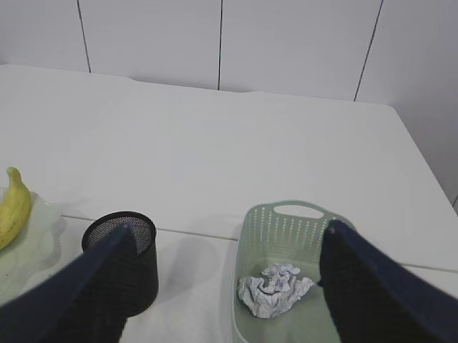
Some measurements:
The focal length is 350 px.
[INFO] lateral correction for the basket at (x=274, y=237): right
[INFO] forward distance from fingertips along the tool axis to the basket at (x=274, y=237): 319 mm
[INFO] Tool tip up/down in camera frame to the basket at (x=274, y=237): down
